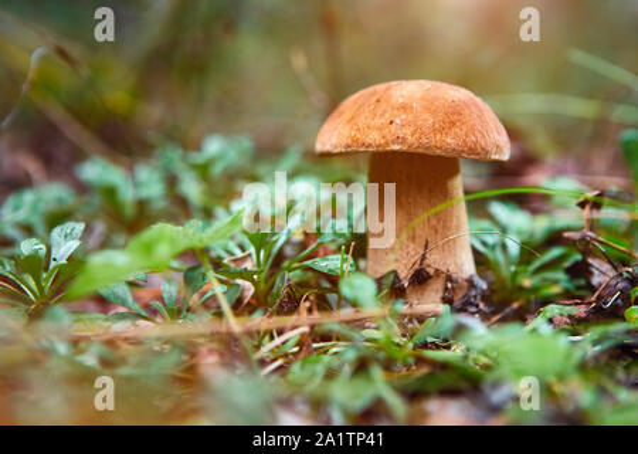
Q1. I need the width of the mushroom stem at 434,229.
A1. Close to 1.7 inches.

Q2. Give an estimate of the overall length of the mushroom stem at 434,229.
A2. That's around 2.7 inches.

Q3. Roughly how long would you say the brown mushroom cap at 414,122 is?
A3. 2.8 inches, roughly.

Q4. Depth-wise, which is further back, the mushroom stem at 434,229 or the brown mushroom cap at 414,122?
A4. I'd go with the mushroom stem.

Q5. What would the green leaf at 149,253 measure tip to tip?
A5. Approximately 2.1 inches.

